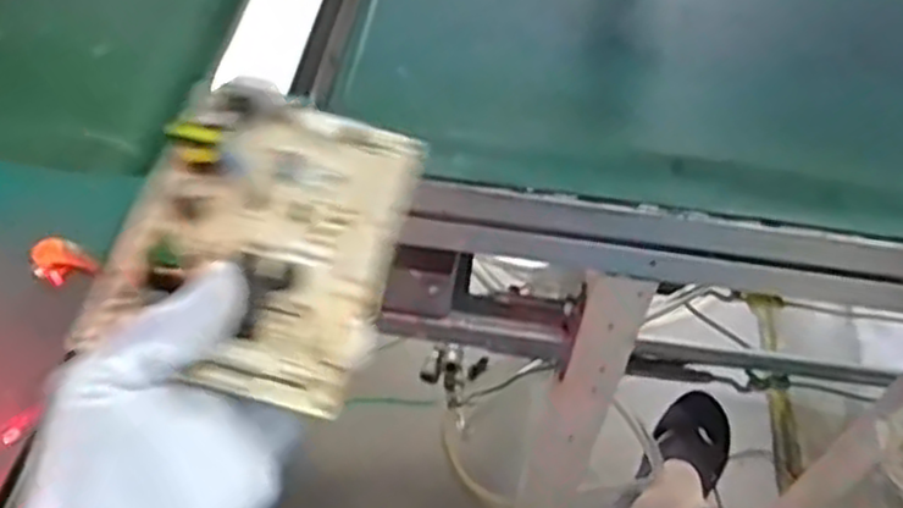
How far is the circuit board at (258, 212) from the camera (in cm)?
36.2
